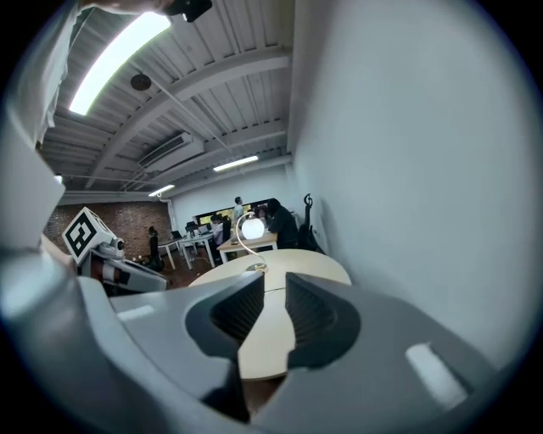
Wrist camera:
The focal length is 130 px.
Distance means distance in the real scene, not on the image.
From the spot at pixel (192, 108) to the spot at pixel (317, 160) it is 2.19 meters.
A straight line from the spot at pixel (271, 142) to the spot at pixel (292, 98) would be 2.22 meters long.
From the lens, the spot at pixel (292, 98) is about 1.46 meters away.
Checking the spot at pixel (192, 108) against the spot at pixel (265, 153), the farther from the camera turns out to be the spot at pixel (265, 153).
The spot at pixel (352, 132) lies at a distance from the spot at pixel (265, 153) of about 3.79 meters.
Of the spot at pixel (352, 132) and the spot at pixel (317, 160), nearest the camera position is the spot at pixel (352, 132).
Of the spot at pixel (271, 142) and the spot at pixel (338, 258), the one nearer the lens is the spot at pixel (338, 258).
